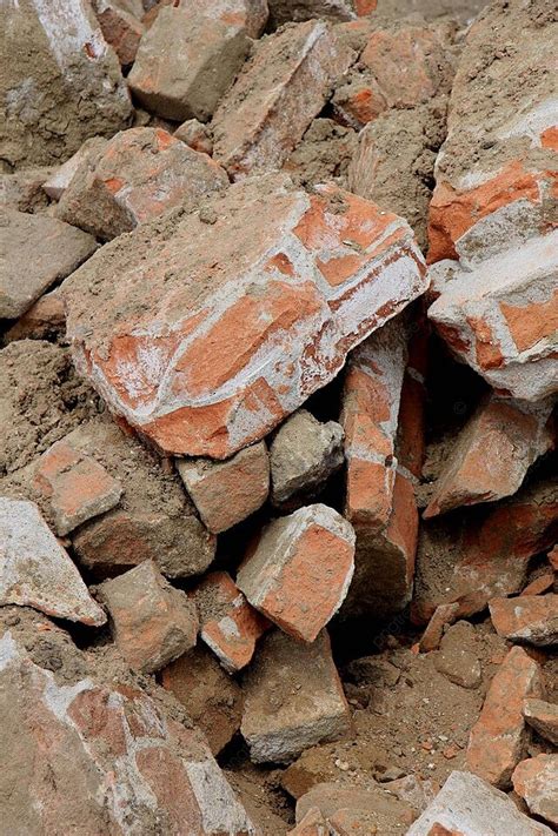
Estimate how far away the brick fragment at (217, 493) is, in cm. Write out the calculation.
Endpoints: (183, 485), (270, 465)
Physical size ≈ 27.1 cm
Apparent size = √((270 − 183)² + (485 − 465)²) = 89 px
Focal length ≈ 1030 px
Depth = focal length × physical size ÷ apparent size = 1030 × 27.1 ÷ 89 = 313.6 cm
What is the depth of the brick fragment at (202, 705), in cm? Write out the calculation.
Endpoints: (179, 658), (236, 735)
Physical size ≈ 30.0 cm
Apparent size = √((236 − 179)² + (735 − 658)²) = 96 px
Depth = focal length × physical size ÷ apparent size = 1030 × 30.0 ÷ 96 = 321.9 cm
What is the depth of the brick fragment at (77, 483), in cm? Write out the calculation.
Endpoints: (53, 445), (96, 518)
Physical size ≈ 26.0 cm
Apparent size = √((96 − 53)² + (518 − 445)²) = 85 px
Depth = focal length × physical size ÷ apparent size = 1030 × 26.0 ÷ 85 = 315.1 cm
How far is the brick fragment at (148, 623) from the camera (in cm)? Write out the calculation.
Endpoints: (125, 572), (173, 661)
Physical size ≈ 29.7 cm
Apparent size = √((173 − 125)² + (661 − 572)²) = 101 px
Depth = focal length × physical size ÷ apparent size = 1030 × 29.7 ÷ 101 = 302.9 cm
